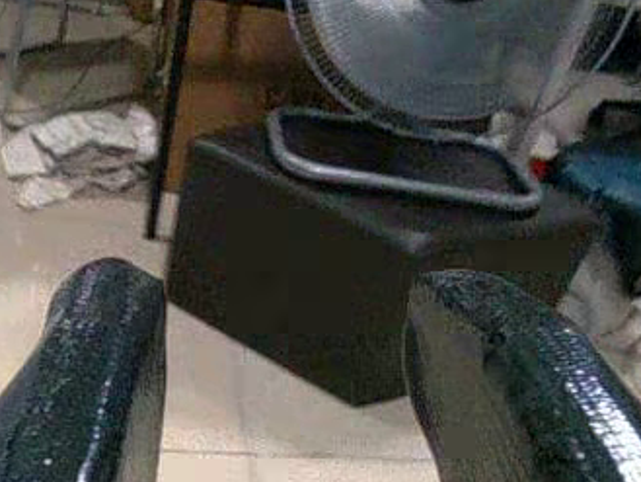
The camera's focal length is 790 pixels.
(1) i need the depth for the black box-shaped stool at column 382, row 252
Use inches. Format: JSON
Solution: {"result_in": 38.6}
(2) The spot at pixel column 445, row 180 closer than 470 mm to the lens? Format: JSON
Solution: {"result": false}
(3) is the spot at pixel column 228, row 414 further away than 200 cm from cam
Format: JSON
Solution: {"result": false}
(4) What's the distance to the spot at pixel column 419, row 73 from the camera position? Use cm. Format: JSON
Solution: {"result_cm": 101.0}
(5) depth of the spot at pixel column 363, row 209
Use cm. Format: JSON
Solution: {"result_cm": 100.2}
